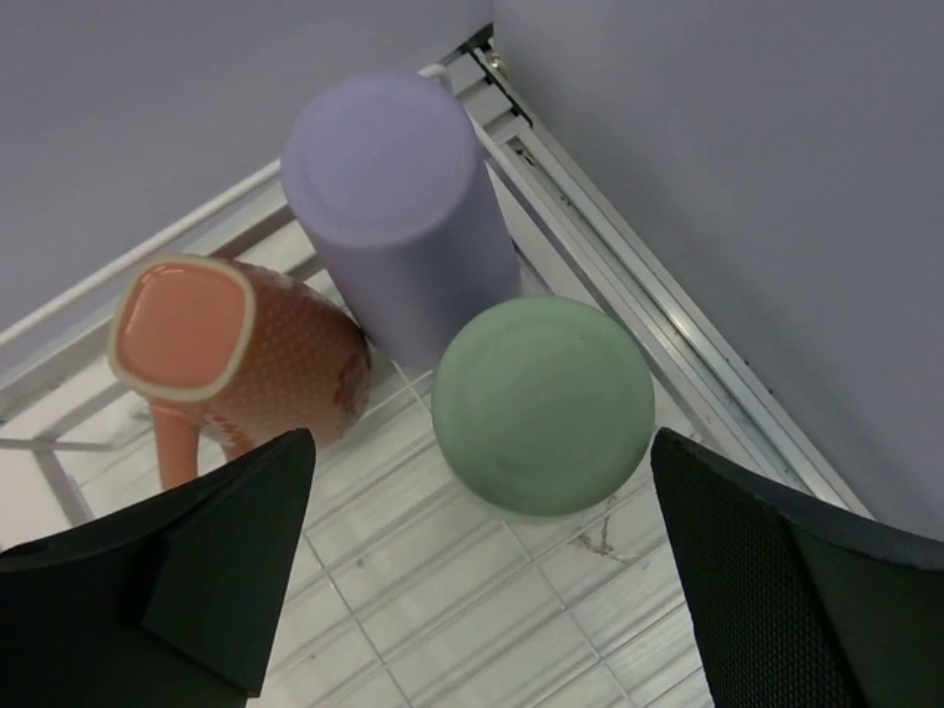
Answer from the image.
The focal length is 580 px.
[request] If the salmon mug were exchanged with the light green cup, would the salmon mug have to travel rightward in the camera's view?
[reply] yes
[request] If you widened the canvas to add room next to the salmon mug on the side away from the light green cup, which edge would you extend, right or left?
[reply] left
